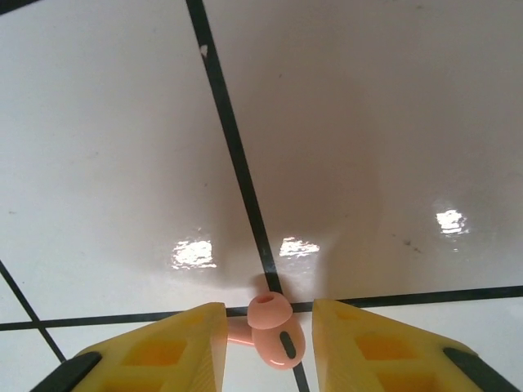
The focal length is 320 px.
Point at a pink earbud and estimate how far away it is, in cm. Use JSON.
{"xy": [276, 336], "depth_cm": 9.5}
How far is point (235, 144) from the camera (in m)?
0.083
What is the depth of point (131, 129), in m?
0.086
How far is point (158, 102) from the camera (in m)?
0.081
